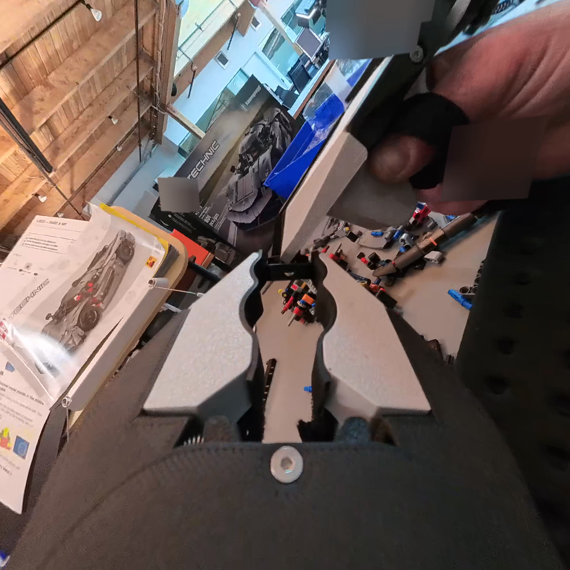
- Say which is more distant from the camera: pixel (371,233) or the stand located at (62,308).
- The stand located at (62,308).
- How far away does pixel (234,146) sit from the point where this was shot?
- Roughly 60.9 cm.
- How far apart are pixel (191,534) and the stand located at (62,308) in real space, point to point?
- Roughly 48.3 cm.
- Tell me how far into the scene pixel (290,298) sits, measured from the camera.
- Roughly 33.9 cm.
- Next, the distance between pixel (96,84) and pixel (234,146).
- Roughly 601.6 cm.
